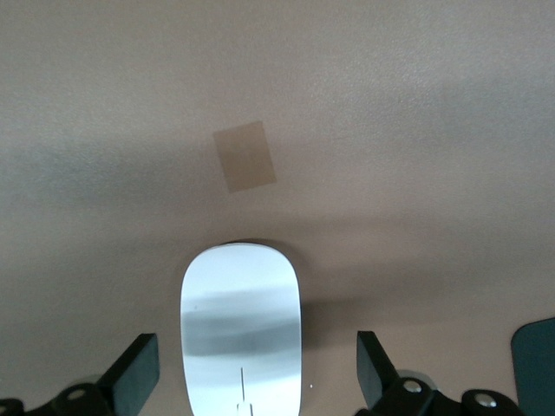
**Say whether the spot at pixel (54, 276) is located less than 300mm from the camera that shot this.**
yes

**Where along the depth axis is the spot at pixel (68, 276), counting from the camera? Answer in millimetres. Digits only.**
175

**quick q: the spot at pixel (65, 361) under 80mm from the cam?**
no

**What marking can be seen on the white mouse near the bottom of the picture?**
Thin dark lines

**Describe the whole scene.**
A white computer mouse lies on a smooth, beige-grey surface, with a small tan square just beyond it. Two dark gripper fingers reach in from the bottom corners on either side of the mouse. Part of a dark, rounded object shows at the right edge, and soft shadows fall across the surface.

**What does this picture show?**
It shows a white mouse between two dark gripper fingers on a plain beige-grey surface, with a small tan square nearby and part of a dark object at the right edge.

